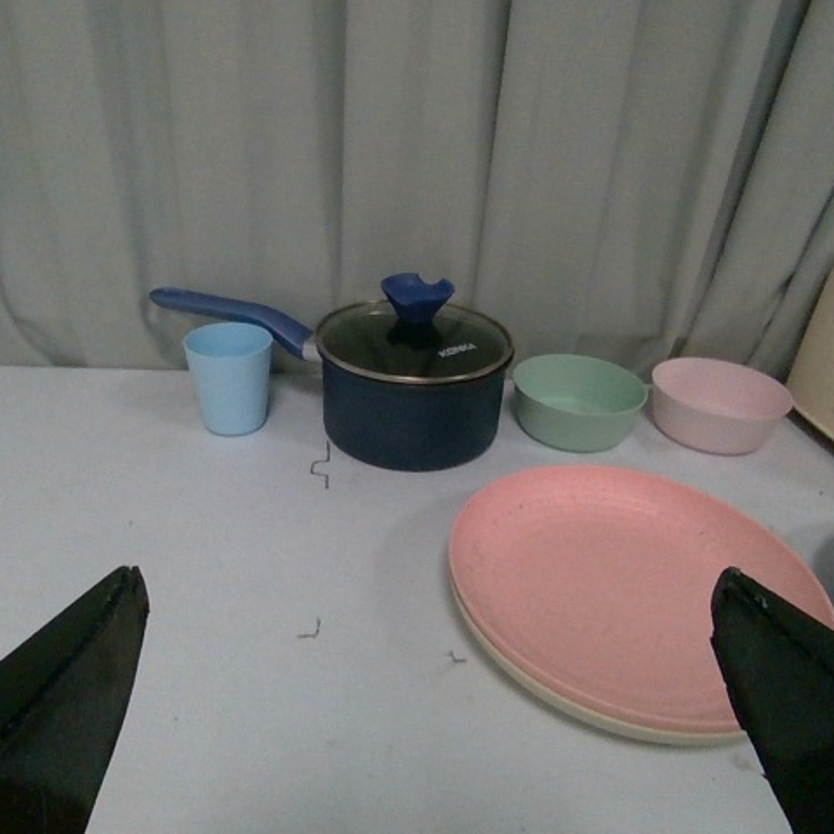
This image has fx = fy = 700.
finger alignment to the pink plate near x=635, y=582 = Right 17.8 centimeters and down 24.7 centimeters
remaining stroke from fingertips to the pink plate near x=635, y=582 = 26.6 centimeters
